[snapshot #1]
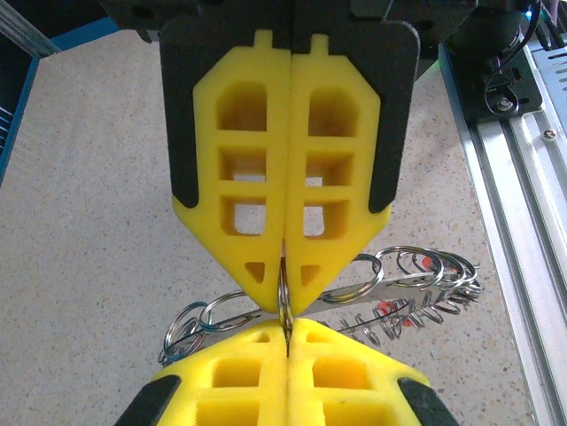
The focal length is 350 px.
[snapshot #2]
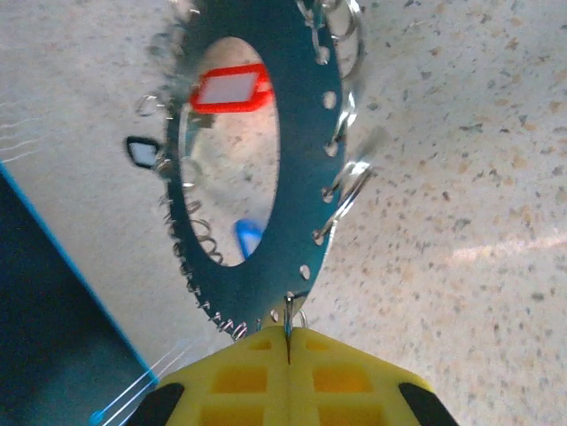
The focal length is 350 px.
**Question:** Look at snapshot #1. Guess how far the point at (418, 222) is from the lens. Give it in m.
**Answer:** 0.343 metres.

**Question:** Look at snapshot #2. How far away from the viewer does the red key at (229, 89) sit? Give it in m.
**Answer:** 0.145 metres.

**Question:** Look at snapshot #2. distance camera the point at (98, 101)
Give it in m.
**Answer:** 0.245 metres.

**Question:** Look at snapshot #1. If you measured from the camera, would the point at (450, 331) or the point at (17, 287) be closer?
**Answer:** The point at (450, 331).

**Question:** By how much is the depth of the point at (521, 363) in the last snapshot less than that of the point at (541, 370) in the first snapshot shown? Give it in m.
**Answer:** 0.133 metres.

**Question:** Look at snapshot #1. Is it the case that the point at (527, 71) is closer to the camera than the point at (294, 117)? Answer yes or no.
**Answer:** No.

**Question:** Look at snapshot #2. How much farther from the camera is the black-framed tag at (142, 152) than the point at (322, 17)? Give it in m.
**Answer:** 0.151 metres.

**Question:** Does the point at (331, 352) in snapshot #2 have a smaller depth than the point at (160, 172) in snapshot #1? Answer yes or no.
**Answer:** Yes.

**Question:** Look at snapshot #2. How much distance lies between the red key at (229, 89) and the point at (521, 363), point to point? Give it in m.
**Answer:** 0.165 metres.

